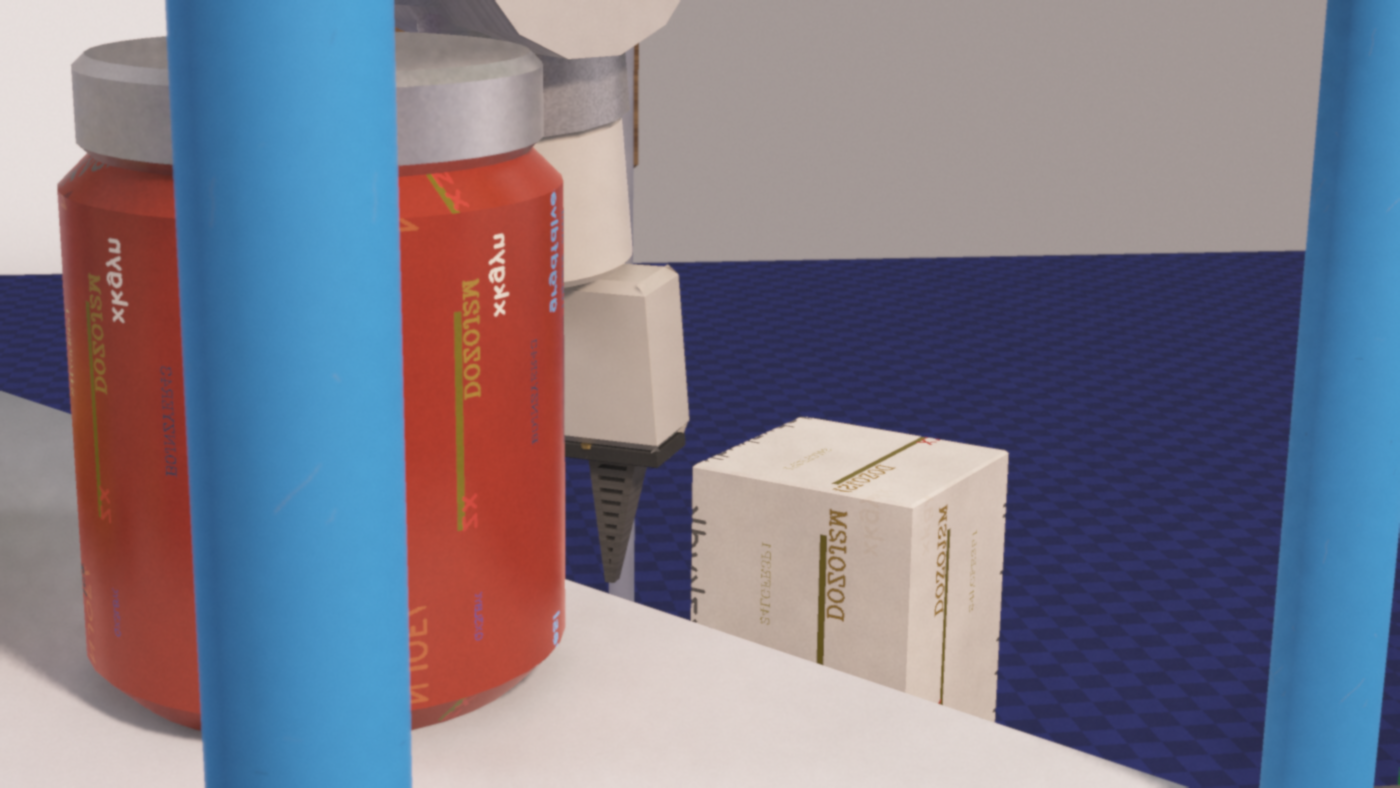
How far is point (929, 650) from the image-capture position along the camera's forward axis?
63.0 cm

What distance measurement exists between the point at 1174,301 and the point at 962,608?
421.8cm

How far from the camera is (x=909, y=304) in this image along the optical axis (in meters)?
4.68

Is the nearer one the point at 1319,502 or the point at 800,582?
the point at 1319,502

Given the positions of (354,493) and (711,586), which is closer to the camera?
(354,493)

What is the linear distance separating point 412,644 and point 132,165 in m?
0.08

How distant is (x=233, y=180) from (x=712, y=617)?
52.0 cm

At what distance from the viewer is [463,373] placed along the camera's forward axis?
1.019 feet

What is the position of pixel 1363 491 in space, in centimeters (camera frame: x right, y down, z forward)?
(8.6, 1.3, 27.7)

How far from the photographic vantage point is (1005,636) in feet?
8.97

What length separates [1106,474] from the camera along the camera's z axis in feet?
11.28

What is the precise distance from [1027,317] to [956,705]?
396.7 centimetres

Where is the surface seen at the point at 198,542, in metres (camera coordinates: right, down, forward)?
(-0.035, 0.010, 0.148)

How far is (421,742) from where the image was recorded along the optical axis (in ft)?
1.05

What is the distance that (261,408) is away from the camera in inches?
5.58

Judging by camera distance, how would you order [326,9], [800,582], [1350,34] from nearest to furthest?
[326,9]
[1350,34]
[800,582]

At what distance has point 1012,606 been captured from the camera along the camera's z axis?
9.322ft

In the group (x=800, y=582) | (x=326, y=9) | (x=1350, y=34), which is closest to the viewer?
(x=326, y=9)

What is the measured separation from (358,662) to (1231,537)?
10.169 feet

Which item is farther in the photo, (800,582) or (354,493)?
(800,582)

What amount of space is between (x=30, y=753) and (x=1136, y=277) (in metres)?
4.83

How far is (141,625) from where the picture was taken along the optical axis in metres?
0.32

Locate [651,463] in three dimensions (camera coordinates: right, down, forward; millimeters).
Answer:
(-17, 24, 749)
